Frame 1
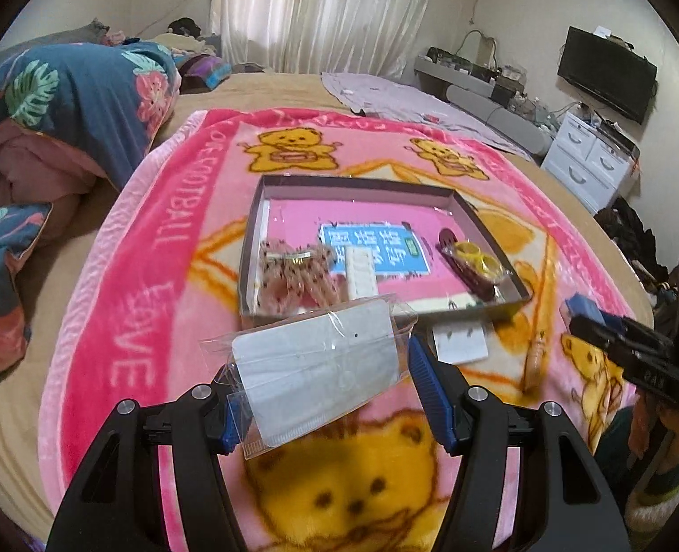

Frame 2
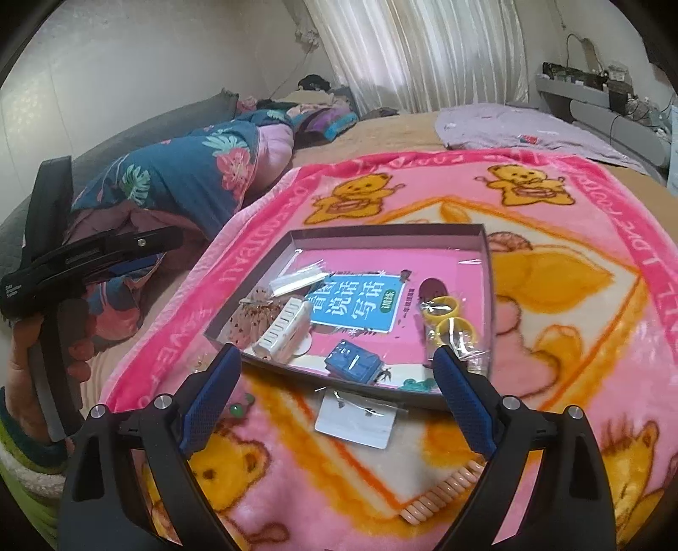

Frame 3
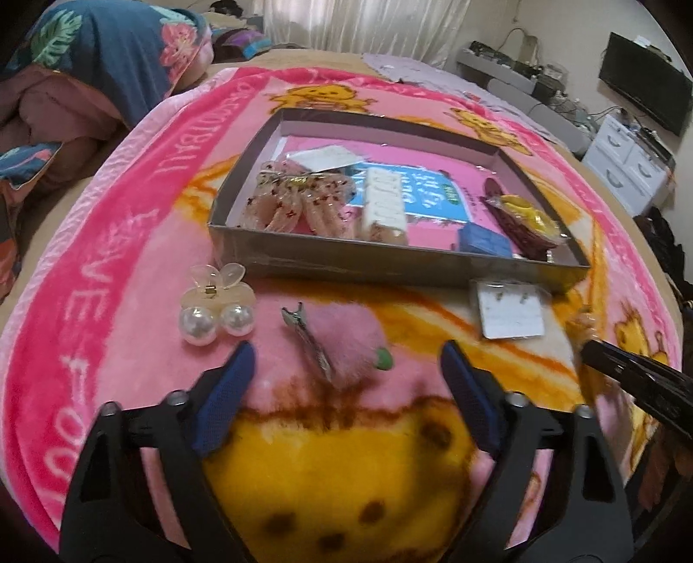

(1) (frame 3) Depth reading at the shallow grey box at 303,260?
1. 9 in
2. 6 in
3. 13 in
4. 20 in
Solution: 2.
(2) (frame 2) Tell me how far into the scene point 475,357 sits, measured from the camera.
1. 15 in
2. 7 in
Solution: 2.
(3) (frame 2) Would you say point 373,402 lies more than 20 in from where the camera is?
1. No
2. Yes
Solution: 1.
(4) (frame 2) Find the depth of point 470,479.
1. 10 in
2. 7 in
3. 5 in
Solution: 3.
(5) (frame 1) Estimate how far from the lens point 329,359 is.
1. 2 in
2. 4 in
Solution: 2.
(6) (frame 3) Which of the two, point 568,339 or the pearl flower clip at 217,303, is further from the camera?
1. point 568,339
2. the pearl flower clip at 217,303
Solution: 1.
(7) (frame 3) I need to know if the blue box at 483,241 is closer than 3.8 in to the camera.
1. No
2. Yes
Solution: 1.
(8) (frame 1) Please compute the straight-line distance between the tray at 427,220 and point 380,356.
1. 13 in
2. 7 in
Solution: 1.
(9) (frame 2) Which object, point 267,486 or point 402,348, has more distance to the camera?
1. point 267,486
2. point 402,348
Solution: 2.
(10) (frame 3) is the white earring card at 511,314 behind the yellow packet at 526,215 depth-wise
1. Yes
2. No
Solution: 2.
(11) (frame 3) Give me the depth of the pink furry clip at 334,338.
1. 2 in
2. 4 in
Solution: 2.
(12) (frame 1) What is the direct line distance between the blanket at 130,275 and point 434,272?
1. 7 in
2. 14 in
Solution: 2.
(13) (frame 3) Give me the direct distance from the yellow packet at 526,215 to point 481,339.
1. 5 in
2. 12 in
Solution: 1.
